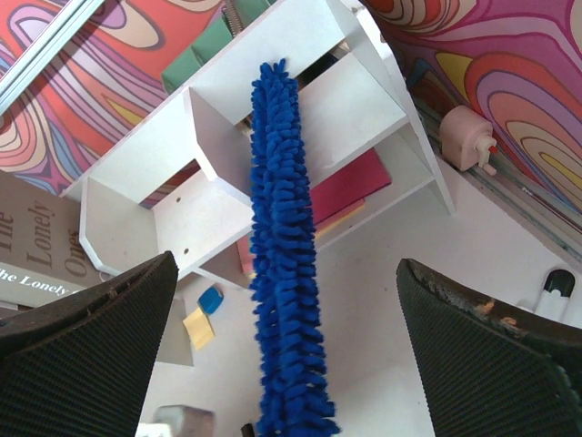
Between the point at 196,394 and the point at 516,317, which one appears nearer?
the point at 516,317

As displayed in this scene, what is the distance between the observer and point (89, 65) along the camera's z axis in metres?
0.66

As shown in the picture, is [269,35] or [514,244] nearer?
[269,35]

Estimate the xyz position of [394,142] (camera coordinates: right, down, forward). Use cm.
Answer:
(15.2, -11.6, 52.4)

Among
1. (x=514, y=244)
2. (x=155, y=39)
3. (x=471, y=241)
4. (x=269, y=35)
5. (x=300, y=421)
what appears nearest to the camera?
(x=300, y=421)

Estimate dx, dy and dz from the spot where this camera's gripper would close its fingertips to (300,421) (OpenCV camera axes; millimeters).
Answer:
(9, 130, 116)

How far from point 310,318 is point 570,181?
1.343 ft

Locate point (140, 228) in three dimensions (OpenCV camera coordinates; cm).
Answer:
(-20.8, 0.9, 49.9)

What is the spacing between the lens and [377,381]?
52.0cm

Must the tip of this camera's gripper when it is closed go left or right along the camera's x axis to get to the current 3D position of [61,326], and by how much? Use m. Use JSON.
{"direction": "left", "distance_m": 0.047}

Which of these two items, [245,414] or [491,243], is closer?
[491,243]

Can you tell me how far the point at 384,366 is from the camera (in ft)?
1.72

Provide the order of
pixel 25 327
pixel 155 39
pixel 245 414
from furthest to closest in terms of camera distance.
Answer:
pixel 155 39
pixel 245 414
pixel 25 327

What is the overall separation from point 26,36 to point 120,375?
27.67 inches

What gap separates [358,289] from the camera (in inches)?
23.39

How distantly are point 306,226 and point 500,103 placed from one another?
12.91 inches

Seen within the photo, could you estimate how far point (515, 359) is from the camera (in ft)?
0.24

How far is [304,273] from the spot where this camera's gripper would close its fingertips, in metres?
0.17

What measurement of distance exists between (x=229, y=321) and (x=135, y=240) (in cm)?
30.1

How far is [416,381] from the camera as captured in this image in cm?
49.5

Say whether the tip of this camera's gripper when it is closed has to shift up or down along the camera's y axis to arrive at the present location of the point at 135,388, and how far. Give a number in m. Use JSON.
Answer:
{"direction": "down", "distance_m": 0.034}

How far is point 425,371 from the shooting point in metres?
0.12

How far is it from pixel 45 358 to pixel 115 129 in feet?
2.60

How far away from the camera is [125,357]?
104mm

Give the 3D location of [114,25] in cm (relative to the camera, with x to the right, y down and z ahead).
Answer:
(-30.8, -34.6, 62.6)

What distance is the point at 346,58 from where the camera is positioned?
0.46 metres

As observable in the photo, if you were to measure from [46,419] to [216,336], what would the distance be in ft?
2.20
